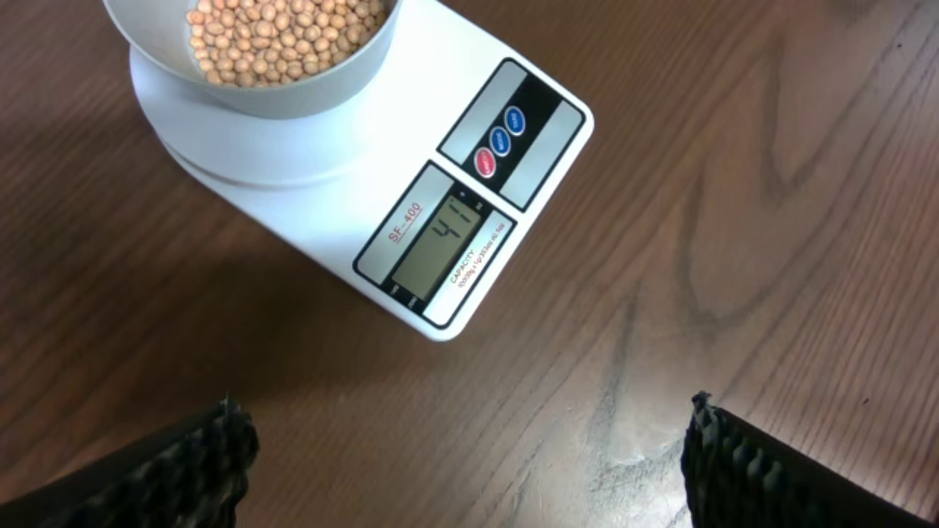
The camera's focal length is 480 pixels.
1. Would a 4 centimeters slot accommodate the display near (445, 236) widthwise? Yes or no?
Yes.
